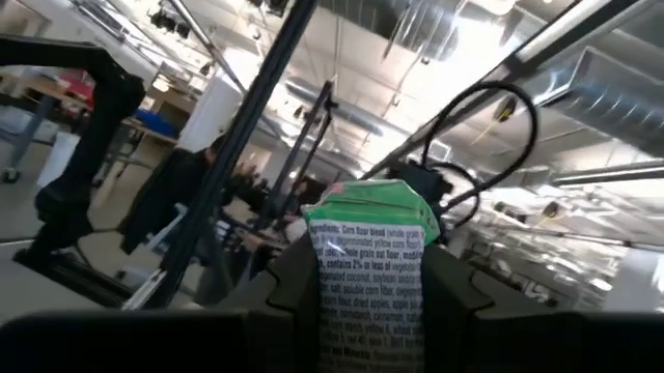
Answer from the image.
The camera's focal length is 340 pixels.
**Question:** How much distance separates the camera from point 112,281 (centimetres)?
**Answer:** Approximately 68.2cm.

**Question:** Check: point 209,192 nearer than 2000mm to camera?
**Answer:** Yes.

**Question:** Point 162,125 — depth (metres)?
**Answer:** Approximately 4.934m.

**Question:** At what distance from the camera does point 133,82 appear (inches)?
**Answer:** Approximately 25.6in.

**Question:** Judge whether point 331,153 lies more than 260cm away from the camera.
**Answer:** Yes.

